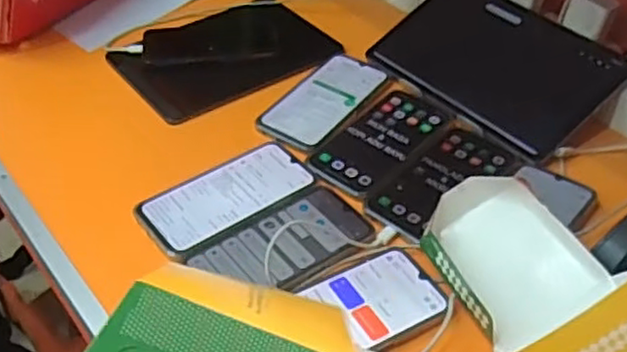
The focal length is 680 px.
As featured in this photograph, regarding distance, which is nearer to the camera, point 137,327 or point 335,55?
point 137,327

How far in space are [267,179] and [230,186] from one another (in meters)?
0.038

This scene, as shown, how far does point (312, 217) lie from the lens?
0.637m

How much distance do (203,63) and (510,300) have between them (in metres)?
0.455

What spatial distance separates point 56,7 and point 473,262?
1.990 feet

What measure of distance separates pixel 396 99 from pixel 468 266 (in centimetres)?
25.4

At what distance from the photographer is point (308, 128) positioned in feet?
2.420

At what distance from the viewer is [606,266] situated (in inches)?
22.15

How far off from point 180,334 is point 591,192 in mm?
545

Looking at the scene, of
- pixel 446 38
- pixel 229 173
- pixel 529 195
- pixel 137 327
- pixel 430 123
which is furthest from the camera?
pixel 446 38

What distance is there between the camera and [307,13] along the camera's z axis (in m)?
0.916

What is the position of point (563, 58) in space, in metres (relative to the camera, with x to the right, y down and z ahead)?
(0.267, -0.126, 0.759)

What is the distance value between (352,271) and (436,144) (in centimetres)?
19.9

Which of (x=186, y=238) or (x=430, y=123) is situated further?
(x=430, y=123)

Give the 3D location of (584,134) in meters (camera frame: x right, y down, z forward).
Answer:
(0.289, -0.044, 0.756)

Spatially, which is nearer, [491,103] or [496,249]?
[496,249]

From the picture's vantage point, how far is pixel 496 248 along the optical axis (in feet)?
1.903

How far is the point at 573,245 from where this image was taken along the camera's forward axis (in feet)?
1.817

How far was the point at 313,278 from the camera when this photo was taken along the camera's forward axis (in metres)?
0.593

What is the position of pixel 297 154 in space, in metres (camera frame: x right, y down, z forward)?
(-0.017, -0.022, 0.707)

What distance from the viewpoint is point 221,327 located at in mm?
240

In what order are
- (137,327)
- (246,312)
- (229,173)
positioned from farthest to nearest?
(229,173) > (246,312) > (137,327)

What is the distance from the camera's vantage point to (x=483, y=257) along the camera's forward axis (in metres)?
0.582
